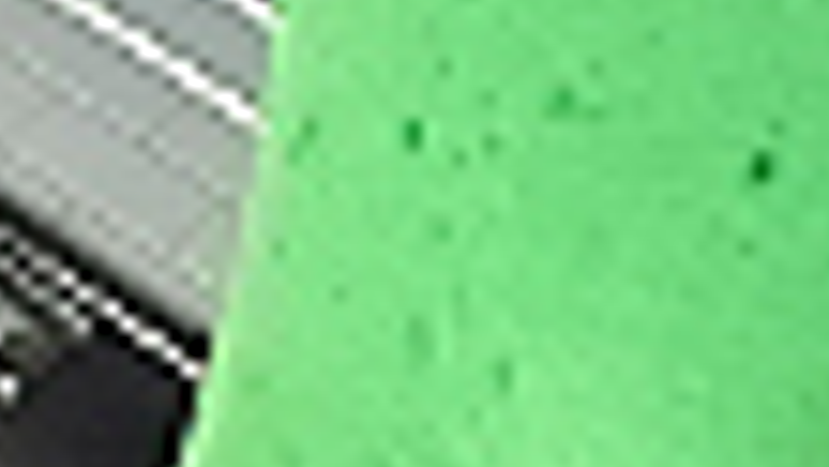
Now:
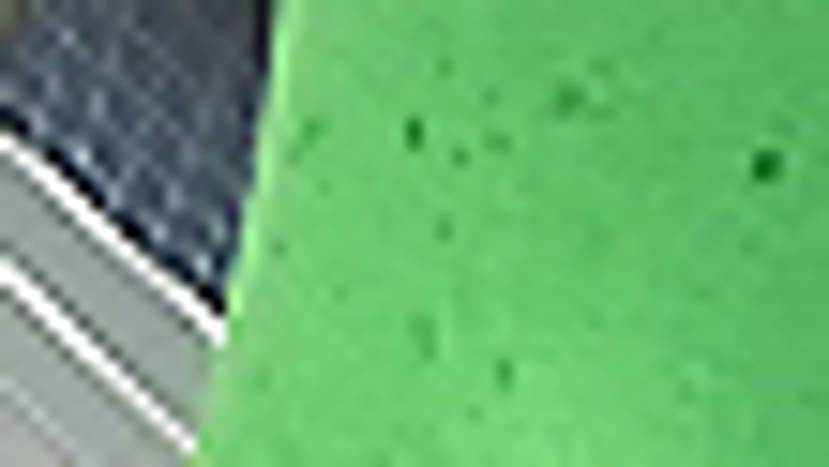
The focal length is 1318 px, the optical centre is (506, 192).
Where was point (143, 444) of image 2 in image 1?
[188, 110]
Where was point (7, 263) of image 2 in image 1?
out of view
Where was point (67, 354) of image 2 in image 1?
[94, 33]
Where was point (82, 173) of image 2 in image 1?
out of view
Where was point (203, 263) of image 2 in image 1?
out of view
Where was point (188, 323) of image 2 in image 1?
out of view
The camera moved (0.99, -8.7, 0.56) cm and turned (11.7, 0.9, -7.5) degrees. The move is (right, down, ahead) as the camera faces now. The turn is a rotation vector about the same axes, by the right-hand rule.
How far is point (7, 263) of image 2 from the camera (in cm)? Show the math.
In image 1: out of view, so can't triangulate
Depth ≈ 113.8 cm
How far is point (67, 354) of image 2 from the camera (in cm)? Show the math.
In image 1: (94, 33)
Lens distortion: small
Without the rotation = (94, 33) rotated by (-11.7, -0.9, 7.5) degrees = (81, 249)
Parallax in y = 249 - 354 = -105 px
Pixels from centre = 249 - 192 = 57 px
Depth = (focal length * move down - pixels from centre * move ahead) / parallax = (1318 * (-8.7) - 57 * 0.56) / (-105) = (-11466.6 - 31.92) / (-105) = -11498.52 / (-105) = 109.5 cm
